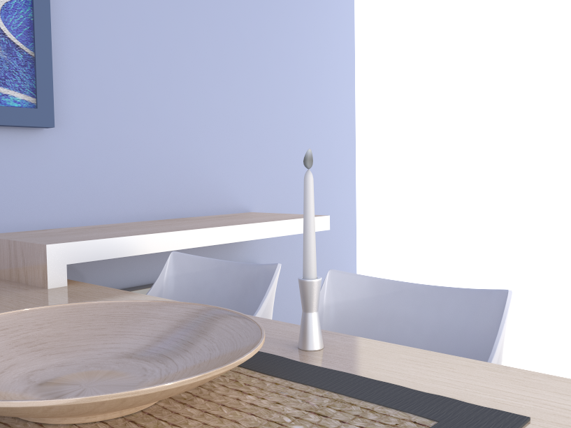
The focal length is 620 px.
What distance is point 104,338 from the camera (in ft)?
3.31

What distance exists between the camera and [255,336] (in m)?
0.88

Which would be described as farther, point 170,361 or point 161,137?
point 161,137

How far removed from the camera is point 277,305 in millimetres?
3111

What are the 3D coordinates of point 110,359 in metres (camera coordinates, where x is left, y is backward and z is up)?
(0.27, -0.96, -0.23)

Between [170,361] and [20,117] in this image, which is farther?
[20,117]

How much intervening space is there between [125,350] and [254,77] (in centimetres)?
214

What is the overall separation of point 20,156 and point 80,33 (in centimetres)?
51

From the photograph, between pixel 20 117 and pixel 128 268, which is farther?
pixel 128 268

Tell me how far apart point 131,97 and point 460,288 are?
158 centimetres

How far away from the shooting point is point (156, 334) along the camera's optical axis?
1010 millimetres

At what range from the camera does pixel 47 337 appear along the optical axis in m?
0.99

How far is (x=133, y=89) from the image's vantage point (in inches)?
94.9

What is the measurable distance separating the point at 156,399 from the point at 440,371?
0.46 metres

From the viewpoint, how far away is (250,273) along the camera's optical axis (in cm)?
173

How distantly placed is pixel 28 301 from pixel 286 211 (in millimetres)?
1779

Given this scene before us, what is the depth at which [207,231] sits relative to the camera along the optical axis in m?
2.12

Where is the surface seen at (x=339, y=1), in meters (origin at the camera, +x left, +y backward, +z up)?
(-0.30, -3.43, 1.17)

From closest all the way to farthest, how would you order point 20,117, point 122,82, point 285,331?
point 285,331 < point 20,117 < point 122,82

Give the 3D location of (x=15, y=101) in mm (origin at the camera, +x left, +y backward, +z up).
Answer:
(878, -1978, 366)

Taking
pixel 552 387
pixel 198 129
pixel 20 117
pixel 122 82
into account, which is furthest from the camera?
pixel 198 129

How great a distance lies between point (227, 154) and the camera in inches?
111

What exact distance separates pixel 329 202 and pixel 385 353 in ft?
7.83
